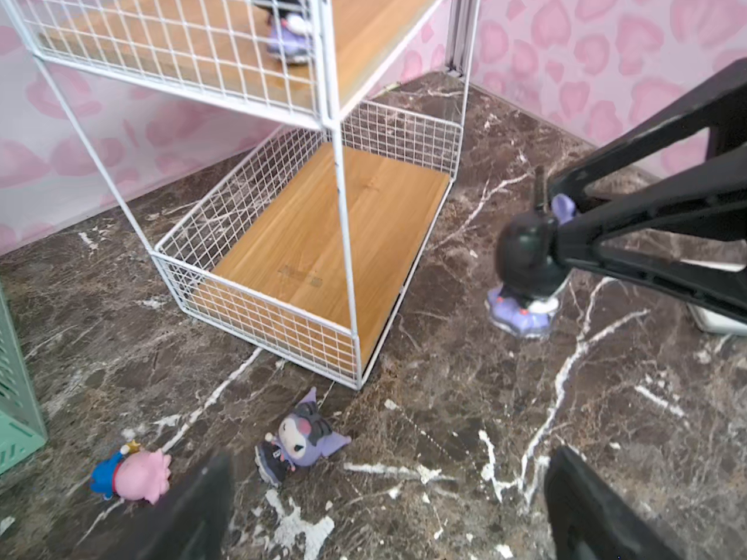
Sliding the pink tiny toy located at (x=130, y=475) straight sideways out of the frame, which way is the shorter trip, right or left?
Left.

Which way should I push the pink tiny toy to get it farther from the purple figurine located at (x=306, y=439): left or right, from the camera's view?
Left.

